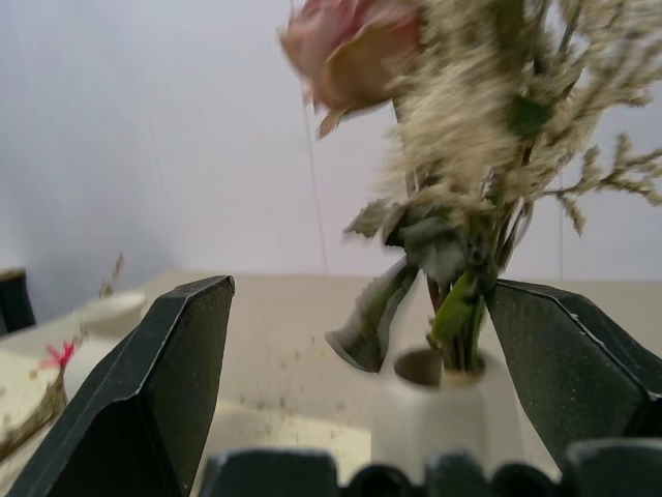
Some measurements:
camera to the point at [153, 135] distance pls
A: 20.9 inches
B: 12.6 inches
C: 34.6 inches
Answer: C
What's the camera's distance to the point at [545, 420]?
A: 3.1 inches
B: 6.4 inches
C: 1.5 inches
Answer: A
Which is nearer in depth, the point at [309, 236] or the point at [589, 428]?
A: the point at [589, 428]
B: the point at [309, 236]
Answer: A
i need the depth for the point at [604, 400]
A: 3.9 inches
B: 2.5 inches
Answer: B
Would you say the point at [542, 412] lies more than 7 inches from where the camera is?
A: No
B: Yes
Answer: A
Please give distance of the point at [589, 428] from the point at [545, 420].
Answer: 0.5 inches
